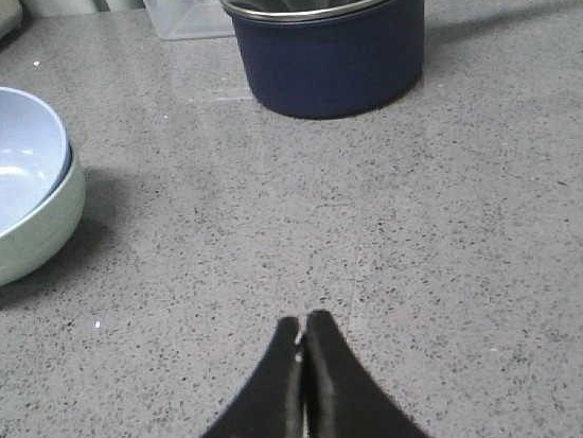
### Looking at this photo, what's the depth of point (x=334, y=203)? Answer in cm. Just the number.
35.1

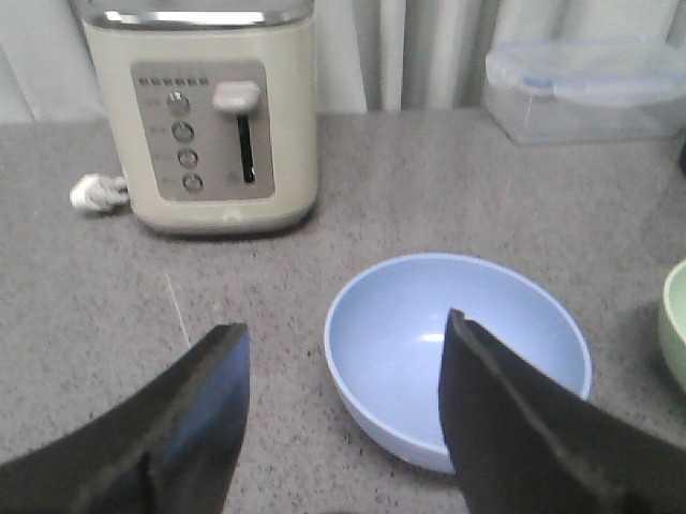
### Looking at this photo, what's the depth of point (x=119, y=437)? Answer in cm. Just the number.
7.1

